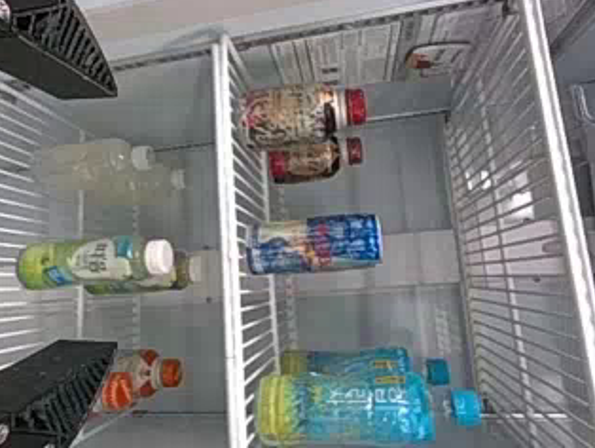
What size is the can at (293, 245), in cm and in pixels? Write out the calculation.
Real span ≈ 13.2 cm
Edges: (246, 250), (382, 238)
Apparent span = sqrt((382 - 246)^2 + (250 - 238)^2) = 137 px
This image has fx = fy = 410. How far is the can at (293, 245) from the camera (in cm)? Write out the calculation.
Depth = focal length * real span / apparent span = 410 * 13.2 / 137 = 39.5 cm
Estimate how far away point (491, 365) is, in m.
0.551
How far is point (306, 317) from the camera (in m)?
0.696
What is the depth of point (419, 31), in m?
0.444
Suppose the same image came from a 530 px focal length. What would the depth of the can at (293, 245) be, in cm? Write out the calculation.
Depth = focal length * real span / apparent span = 530 * 13.2 / 137 = 51.1 cm
